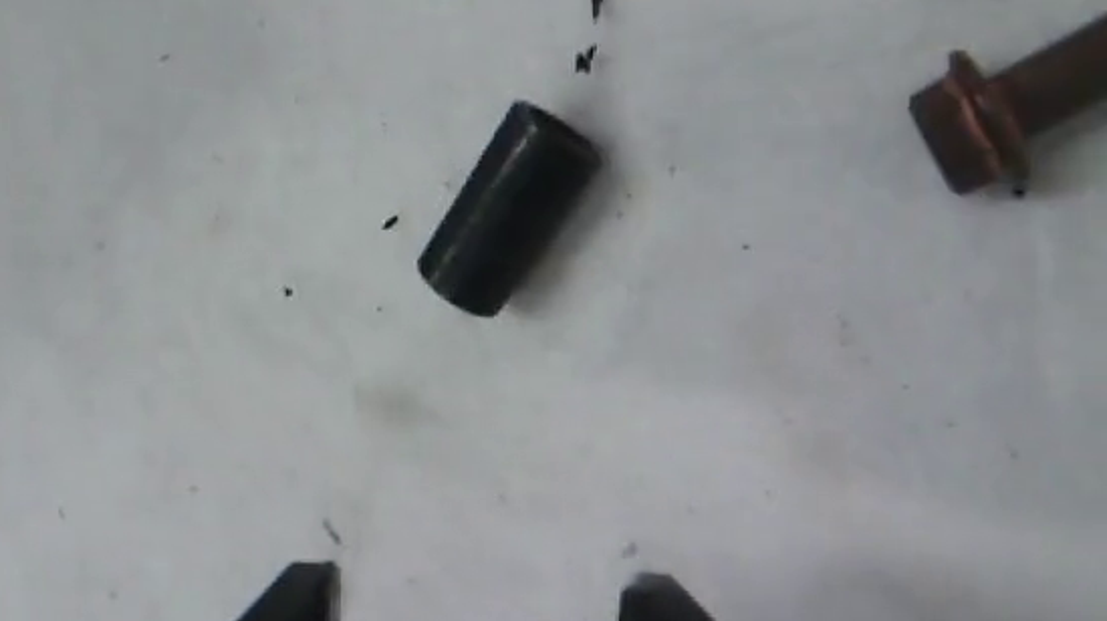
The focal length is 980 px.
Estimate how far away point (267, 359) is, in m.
0.229
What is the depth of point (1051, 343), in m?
0.151
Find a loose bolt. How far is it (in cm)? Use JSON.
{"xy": [1009, 97], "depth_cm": 14.5}
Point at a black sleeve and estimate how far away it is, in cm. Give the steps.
Pixel: (507, 210)
Endpoints: (454, 303), (565, 123)
Apparent span = sqrt((565 - 454)^2 + (303 - 123)^2) = 211 px
Real span ≈ 3.9 cm
Distance = focal length * real span / apparent span = 980 * 3.9 / 211 = 18.1 cm
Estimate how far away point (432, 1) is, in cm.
20.8
